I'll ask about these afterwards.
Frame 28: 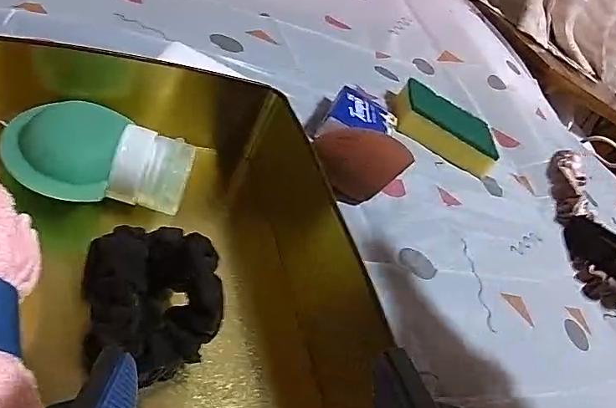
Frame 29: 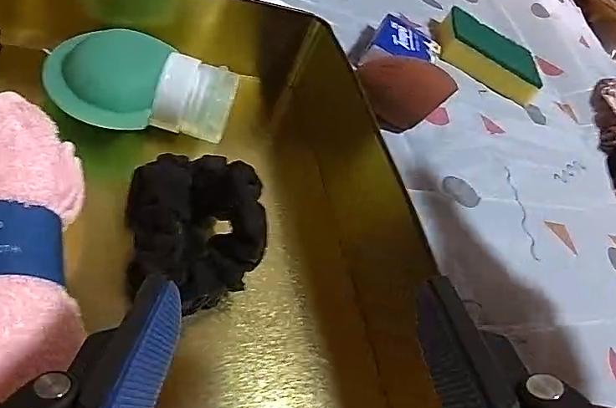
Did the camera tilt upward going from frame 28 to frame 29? no
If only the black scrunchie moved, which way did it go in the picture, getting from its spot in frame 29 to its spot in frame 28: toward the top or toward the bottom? toward the bottom
